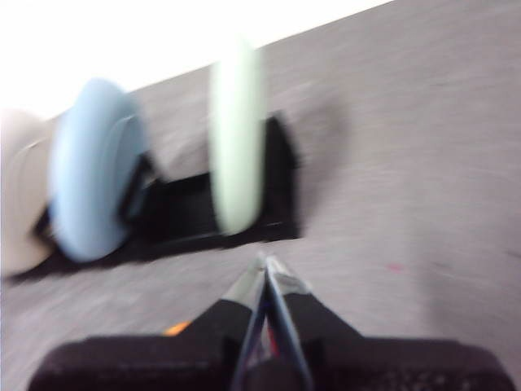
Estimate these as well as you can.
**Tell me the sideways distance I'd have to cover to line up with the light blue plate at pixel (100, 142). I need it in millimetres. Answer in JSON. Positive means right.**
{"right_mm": -148}

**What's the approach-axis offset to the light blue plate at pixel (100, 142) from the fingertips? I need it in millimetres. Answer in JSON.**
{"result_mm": 208}

